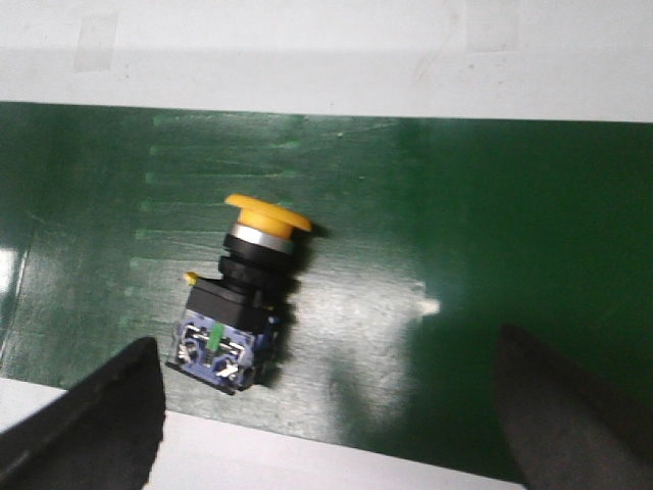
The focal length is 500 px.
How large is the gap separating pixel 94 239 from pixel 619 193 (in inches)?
9.55

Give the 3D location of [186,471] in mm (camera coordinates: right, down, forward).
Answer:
(-80, 138, 295)

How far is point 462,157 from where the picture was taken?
223mm

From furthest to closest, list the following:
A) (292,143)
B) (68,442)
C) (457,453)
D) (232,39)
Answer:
(232,39), (292,143), (457,453), (68,442)

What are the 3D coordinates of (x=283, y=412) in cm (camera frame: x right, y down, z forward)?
(-1.7, 7.8, 21.9)

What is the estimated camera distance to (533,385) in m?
0.097

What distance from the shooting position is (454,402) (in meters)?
0.205

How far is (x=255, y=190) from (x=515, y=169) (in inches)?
4.64

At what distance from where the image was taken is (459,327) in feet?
0.688

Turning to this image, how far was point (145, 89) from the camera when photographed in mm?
345

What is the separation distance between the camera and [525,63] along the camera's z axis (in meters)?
0.295

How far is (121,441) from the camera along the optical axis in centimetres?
9.4

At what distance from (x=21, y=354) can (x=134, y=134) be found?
0.124m

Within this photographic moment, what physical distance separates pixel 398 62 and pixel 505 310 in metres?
0.176

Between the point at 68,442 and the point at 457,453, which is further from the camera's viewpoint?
the point at 457,453

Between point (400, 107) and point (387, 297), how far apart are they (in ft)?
0.446

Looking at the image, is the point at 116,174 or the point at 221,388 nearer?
the point at 221,388

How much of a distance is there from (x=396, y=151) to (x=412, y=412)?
113mm

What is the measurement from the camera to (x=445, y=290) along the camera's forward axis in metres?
0.214

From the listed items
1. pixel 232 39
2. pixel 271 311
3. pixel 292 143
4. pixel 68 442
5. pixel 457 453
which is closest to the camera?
pixel 68 442

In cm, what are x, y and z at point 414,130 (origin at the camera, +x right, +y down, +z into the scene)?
(4.2, -4.7, 23.0)

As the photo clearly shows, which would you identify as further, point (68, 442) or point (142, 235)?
point (142, 235)

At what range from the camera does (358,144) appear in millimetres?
235
